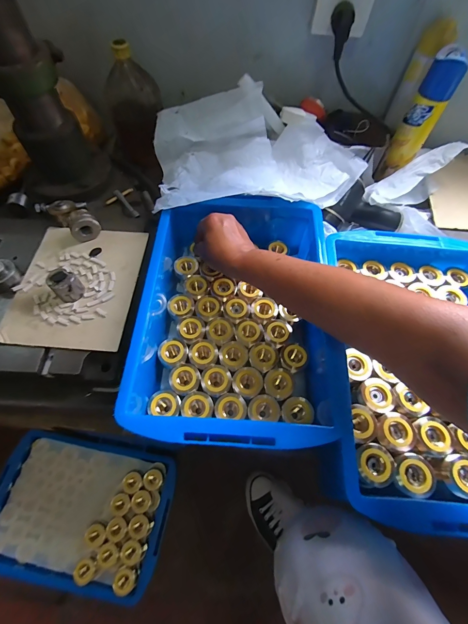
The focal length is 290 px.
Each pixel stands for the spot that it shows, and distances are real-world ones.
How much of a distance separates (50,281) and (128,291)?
9.3 cm

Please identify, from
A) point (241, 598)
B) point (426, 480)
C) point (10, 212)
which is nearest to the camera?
point (426, 480)

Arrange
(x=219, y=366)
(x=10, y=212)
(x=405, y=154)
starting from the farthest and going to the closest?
(x=405, y=154) > (x=10, y=212) > (x=219, y=366)

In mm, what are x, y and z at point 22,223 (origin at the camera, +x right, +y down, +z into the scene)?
(-340, -143, 463)

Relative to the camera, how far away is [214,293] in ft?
1.47

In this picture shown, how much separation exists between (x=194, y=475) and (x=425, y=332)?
0.67 m

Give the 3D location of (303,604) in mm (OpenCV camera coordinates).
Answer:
(66, 280, 276)

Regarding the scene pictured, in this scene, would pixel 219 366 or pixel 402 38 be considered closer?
pixel 219 366

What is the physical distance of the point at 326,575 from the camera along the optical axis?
265 millimetres

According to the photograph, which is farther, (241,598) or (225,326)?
(241,598)

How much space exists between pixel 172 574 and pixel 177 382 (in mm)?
553

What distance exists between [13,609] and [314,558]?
0.82 meters

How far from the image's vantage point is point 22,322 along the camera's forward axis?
14.81 inches

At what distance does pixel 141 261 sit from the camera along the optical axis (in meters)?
0.43

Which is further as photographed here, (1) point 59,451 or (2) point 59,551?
(1) point 59,451

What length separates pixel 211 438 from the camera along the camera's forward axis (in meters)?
0.29

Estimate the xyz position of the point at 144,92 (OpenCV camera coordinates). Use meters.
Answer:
(-0.159, -0.388, 0.509)

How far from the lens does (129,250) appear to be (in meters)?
0.44

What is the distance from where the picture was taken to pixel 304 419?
366 millimetres

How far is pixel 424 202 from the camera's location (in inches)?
22.67

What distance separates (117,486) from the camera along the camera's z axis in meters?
0.61

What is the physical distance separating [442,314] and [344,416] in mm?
137

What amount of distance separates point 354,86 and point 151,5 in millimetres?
384
